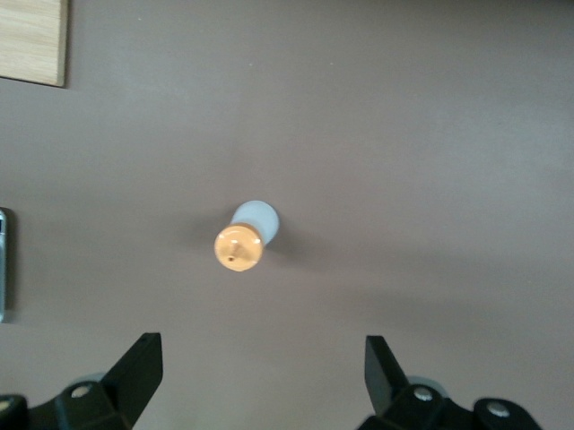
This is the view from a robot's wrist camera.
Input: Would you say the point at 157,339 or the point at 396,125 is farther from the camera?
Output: The point at 396,125
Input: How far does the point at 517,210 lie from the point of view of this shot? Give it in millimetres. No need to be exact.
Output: 523 mm
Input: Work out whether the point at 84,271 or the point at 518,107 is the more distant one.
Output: The point at 84,271
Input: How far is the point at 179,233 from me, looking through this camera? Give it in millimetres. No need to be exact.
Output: 555 mm
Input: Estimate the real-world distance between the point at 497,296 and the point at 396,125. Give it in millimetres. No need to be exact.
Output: 315 mm
